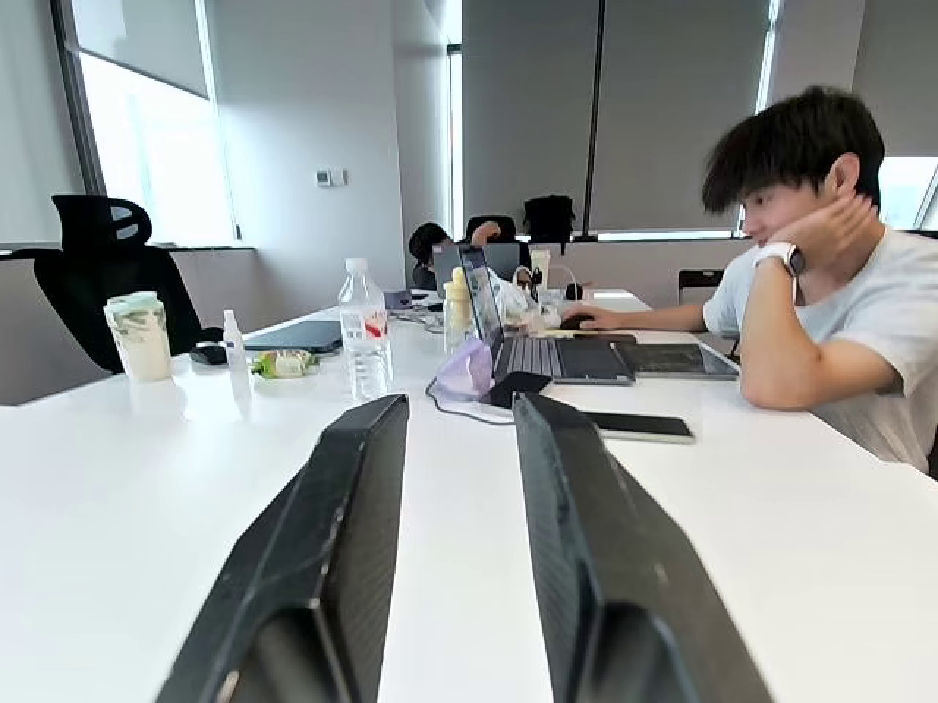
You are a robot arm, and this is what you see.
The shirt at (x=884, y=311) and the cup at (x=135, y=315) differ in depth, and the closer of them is the shirt.
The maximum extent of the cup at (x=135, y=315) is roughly 15.4 centimetres.
